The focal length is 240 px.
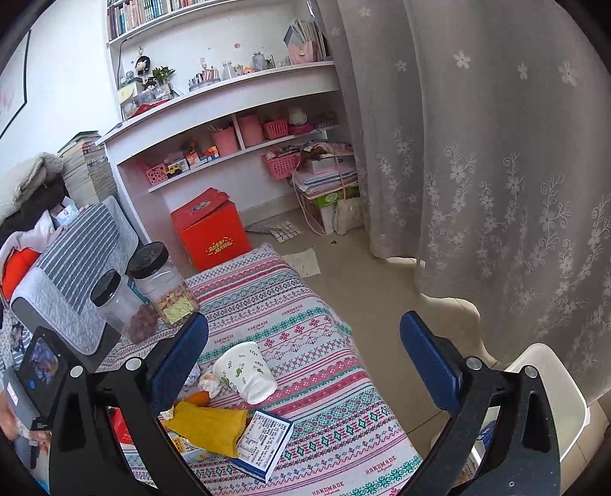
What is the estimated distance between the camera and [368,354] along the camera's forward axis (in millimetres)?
593

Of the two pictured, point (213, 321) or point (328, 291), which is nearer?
point (213, 321)

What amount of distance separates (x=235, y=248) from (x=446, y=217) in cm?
80.8

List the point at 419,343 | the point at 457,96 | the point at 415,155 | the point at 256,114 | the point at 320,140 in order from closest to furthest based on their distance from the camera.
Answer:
the point at 419,343
the point at 457,96
the point at 415,155
the point at 256,114
the point at 320,140

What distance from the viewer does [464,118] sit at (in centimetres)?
34.0

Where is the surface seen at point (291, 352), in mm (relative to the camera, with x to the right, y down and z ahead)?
(-23, 170, 356)

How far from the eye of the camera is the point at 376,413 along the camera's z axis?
0.806 feet

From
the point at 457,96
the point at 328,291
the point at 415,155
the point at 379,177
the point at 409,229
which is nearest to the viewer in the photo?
the point at 457,96

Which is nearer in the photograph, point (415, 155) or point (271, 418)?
point (271, 418)

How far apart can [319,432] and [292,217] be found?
1.140 m

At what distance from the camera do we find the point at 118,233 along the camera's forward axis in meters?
0.815

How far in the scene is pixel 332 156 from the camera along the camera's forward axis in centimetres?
90.5

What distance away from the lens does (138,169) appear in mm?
801

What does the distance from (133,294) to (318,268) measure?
671 mm

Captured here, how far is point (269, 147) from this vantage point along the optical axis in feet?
3.823

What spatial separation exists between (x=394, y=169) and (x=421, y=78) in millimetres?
307

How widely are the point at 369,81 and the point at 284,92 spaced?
315 mm

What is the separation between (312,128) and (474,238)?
83.1 cm

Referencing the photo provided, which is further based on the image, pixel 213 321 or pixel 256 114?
pixel 256 114

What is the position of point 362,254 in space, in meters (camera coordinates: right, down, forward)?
(0.230, 0.026, 0.932)

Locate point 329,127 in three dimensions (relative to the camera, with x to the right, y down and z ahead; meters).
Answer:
(0.115, -0.590, 1.047)

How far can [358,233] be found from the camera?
1.049 m

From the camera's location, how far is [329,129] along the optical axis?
45.91 inches
